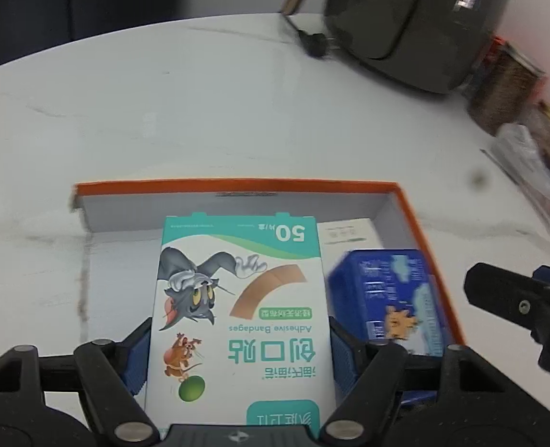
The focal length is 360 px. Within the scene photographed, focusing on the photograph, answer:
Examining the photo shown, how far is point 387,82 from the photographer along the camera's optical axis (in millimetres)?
480

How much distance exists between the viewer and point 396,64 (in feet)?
1.43

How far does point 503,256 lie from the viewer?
329mm

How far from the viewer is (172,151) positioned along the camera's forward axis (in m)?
0.29

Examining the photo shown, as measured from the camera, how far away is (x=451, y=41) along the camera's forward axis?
0.40m

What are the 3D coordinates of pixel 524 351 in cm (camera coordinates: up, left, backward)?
(-11.6, -24.2, -26.5)

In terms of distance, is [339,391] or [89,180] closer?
[339,391]

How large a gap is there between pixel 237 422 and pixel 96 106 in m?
0.32

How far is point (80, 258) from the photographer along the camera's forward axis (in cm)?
21.6

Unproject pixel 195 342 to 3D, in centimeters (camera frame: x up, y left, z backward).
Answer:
(-4.2, 2.8, -12.1)

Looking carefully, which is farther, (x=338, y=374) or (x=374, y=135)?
(x=374, y=135)

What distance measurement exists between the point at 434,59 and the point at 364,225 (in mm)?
322

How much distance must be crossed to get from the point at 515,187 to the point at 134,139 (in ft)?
1.58

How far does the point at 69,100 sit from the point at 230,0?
3.047 feet

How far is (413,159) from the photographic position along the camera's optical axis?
1.239 ft

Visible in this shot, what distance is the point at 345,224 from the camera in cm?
25.0

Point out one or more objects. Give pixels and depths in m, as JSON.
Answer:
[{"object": "orange-rimmed cardboard tray", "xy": [242, 186], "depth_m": 0.229}, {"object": "white-and-teal adhesive bandage box", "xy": [239, 313], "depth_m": 0.129}]

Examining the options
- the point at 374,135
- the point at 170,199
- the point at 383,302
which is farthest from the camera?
the point at 374,135
